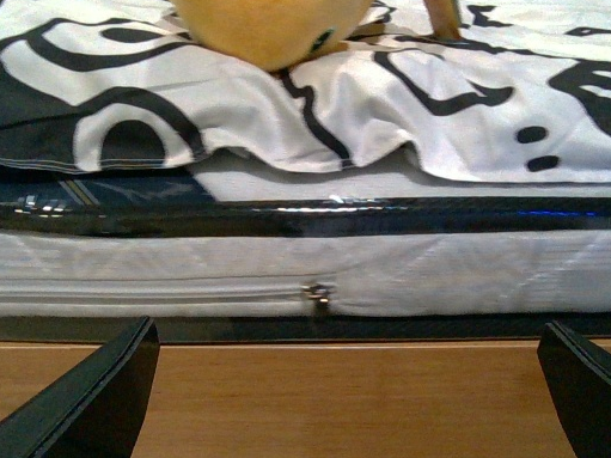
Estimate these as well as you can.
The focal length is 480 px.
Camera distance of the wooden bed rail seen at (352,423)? about 27.4 cm
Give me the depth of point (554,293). about 23.9 cm
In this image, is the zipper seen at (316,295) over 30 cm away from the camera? no
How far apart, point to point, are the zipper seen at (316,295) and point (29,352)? about 16.0 cm
